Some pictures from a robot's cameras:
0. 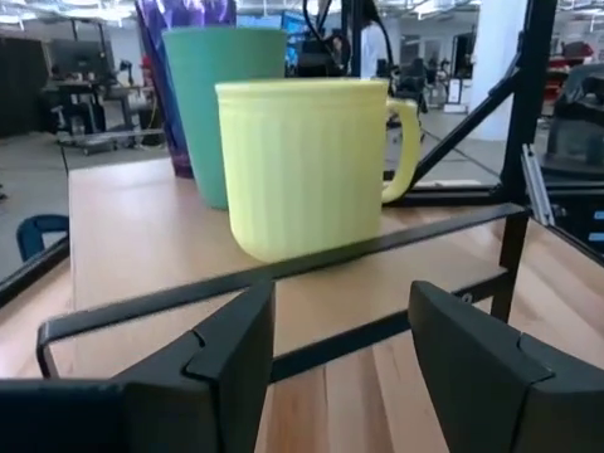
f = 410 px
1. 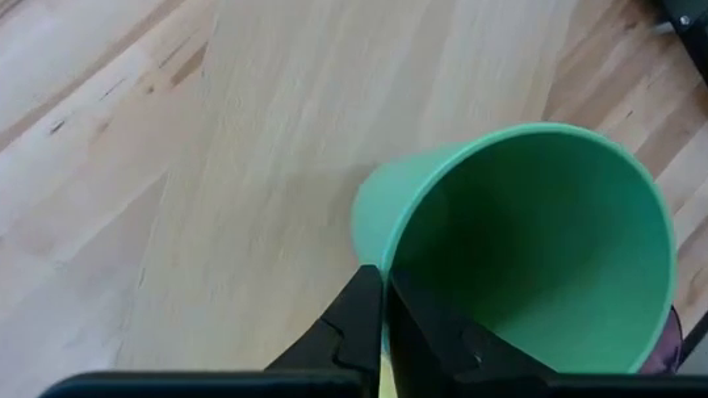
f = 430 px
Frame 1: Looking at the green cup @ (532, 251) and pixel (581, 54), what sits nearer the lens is the green cup @ (532, 251).
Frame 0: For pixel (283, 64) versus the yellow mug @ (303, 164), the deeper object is pixel (283, 64).
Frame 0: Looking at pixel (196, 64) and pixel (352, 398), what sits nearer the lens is pixel (196, 64).
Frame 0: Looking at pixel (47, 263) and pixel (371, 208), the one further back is pixel (47, 263).
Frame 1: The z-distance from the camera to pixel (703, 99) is 50.5 cm.
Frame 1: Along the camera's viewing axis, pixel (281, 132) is 22.2 cm out.
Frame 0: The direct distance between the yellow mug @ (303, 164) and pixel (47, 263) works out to 51.7 cm.
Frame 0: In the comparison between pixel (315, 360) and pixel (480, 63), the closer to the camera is pixel (315, 360).
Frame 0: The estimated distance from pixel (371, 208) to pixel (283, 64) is 13.8 cm.
